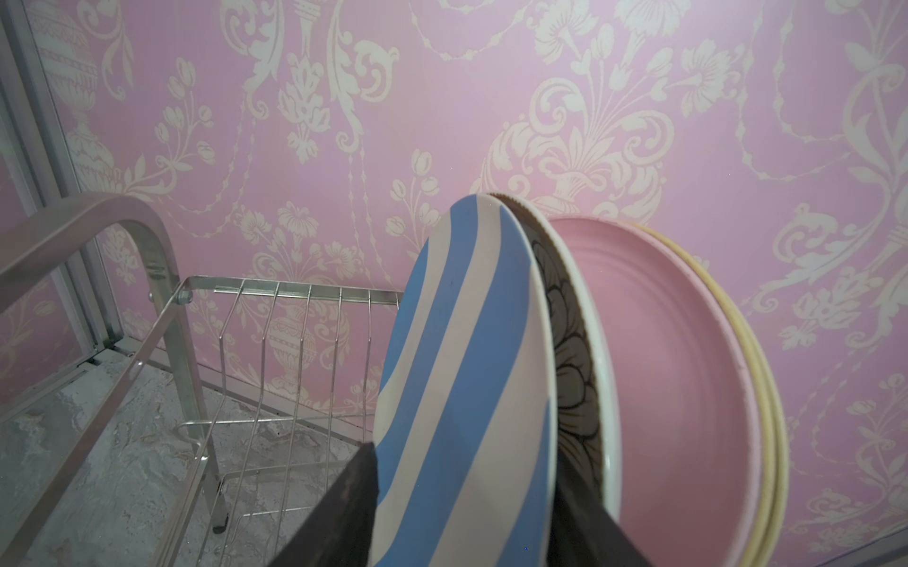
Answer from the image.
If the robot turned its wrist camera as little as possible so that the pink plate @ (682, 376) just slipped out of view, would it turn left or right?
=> left
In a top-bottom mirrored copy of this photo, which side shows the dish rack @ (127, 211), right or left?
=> left
